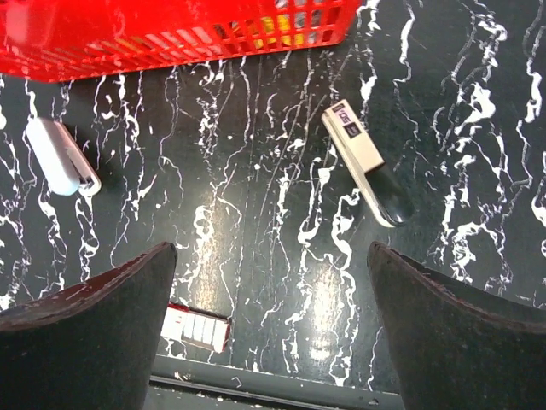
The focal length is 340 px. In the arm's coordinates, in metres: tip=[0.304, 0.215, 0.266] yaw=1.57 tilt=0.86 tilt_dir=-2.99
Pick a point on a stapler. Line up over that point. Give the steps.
Stapler: pixel (387, 198)
Going straight down, the gripper lands at: (310, 220)
Error right in the image ~ 0.080 m
Error up in the image ~ 0.025 m
Image right, in the arm's axes = (cos(yaw), sin(yaw)) = (cos(1.57), sin(1.57)) = (0.001, 1.000)
Image up, in the arm's axes = (-sin(yaw), cos(yaw)) = (-1.000, 0.001)
Move = error right * image right + error up * image up = 0.080 * (0.001, 1.000) + 0.025 * (-1.000, 0.001) = (-0.025, 0.080) m
Target = tip + move = (0.304, 0.215) + (-0.025, 0.080) = (0.279, 0.295) m
Distance to move = sqrt((-0.025)**2 + 0.080**2) = 0.084 m
Lined up to begin with (within 0.02 m)? 0.084 >= 0.02, so no
